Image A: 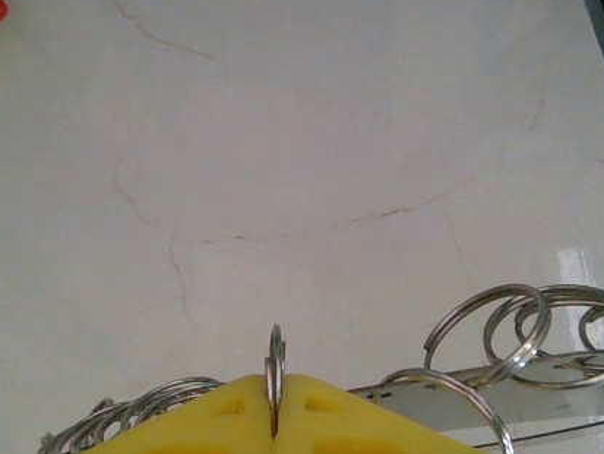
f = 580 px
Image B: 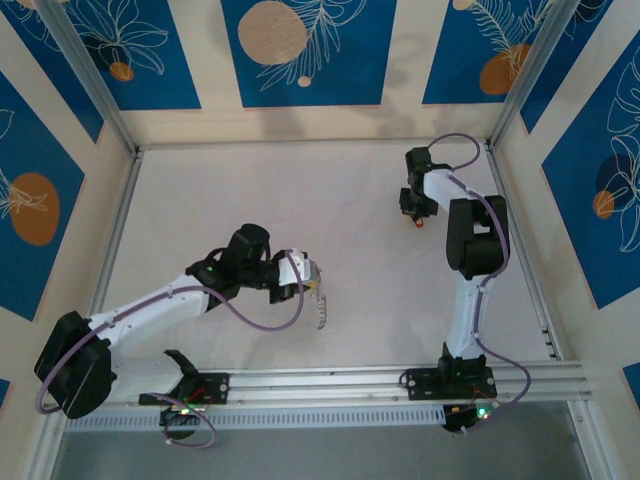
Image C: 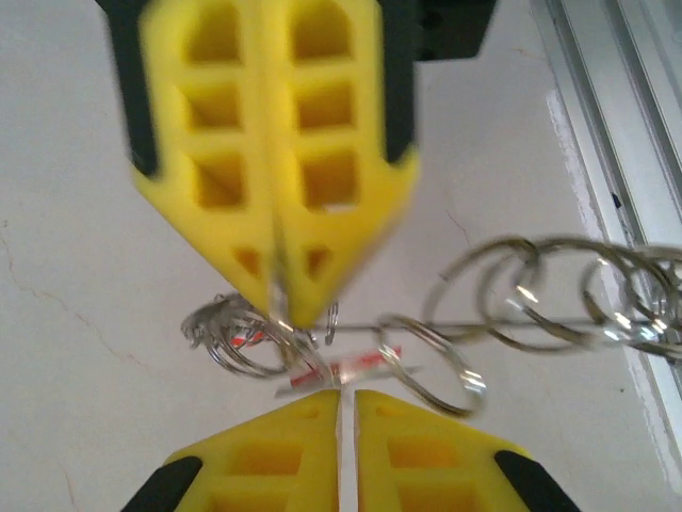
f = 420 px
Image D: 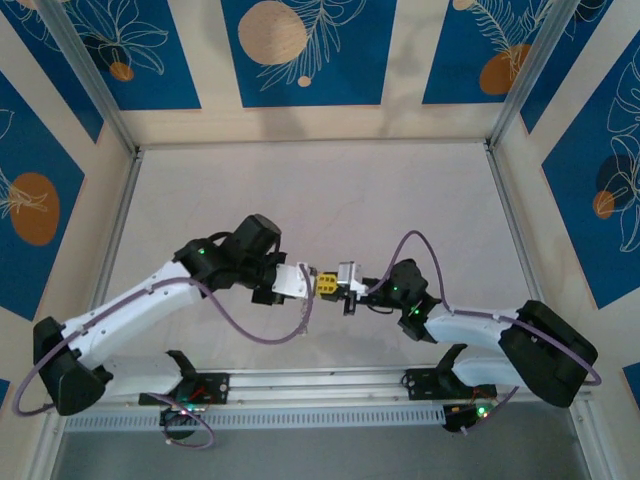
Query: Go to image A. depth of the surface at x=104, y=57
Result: 35.8 cm
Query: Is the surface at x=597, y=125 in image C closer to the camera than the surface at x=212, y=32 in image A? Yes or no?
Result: yes
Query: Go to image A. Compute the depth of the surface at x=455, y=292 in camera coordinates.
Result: 26.4 cm
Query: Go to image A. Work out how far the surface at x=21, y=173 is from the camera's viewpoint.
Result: 32.0 cm
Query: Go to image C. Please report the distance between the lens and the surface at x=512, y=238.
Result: 26.0 cm
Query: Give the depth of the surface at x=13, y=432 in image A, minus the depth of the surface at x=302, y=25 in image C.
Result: 18.1 cm
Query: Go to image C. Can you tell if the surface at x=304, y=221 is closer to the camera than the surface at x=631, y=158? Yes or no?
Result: yes
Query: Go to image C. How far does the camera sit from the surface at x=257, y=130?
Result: 7.1 cm
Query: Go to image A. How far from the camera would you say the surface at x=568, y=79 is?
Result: 31.2 cm
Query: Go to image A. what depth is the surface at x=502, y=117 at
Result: 30.5 cm
